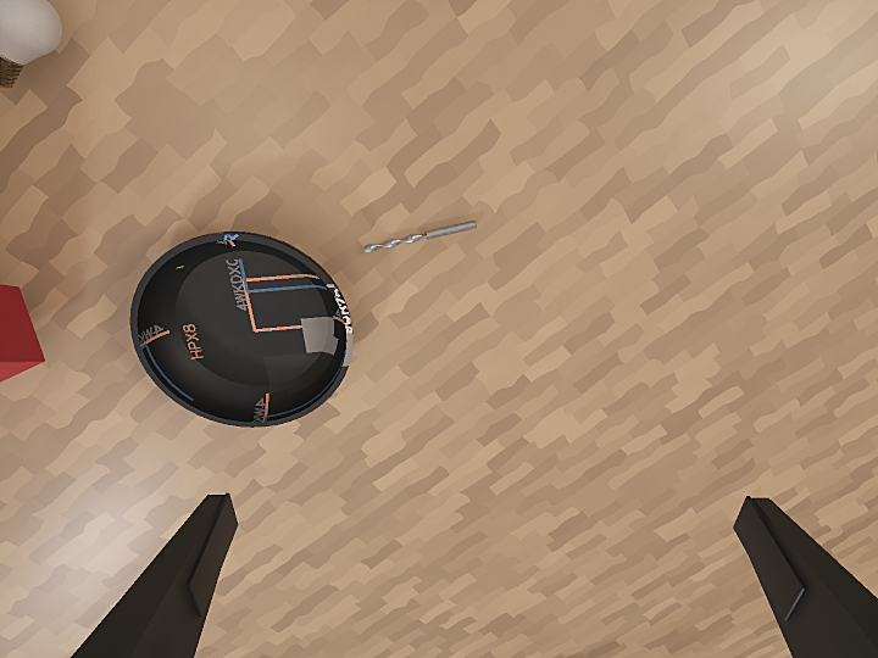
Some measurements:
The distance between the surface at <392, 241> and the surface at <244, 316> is 0.10 m.
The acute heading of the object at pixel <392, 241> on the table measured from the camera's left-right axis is 12°.
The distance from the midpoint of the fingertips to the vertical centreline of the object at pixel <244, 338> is 0.11 m.
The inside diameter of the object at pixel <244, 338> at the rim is 0.11 m.
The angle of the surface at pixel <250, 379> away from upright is 88°.
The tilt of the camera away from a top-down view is 25°.
